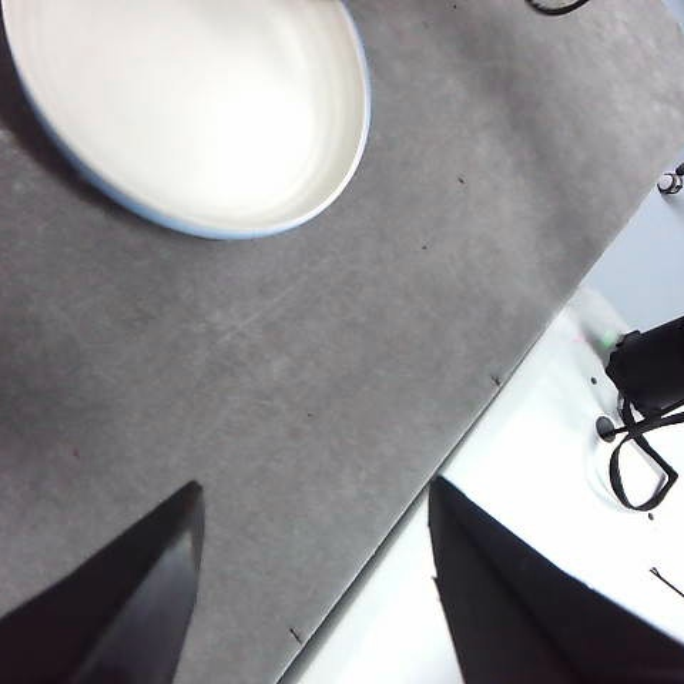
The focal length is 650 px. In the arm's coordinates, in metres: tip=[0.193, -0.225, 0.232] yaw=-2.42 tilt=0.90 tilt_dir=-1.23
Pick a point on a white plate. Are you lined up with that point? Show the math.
White plate: pixel (217, 114)
Going straight down, the gripper lands at: (123, 594)
Gap right in the picture ≈ 0.018 m
Gap up in the picture ≈ 0.278 m
Picture right, in the arm's axes = (cos(yaw), sin(yaw)) = (cos(-2.42), sin(-2.42)) = (-0.751, -0.661)
Picture up, in the arm's axes = (-sin(yaw), cos(yaw)) = (0.661, -0.751)
Move = gap right · picture right + gap up · picture up = 0.018 · (-0.751, -0.661) + 0.278 · (0.661, -0.751) = (0.170, -0.221) m
New position = tip + move = (0.193, -0.225) + (0.170, -0.221) = (0.363, -0.446) m
Length of the move = √(0.170² + (-0.221)²) = 0.279 m
Lined up (within 0.02 m)? 0.279 ≥ 0.02, so no
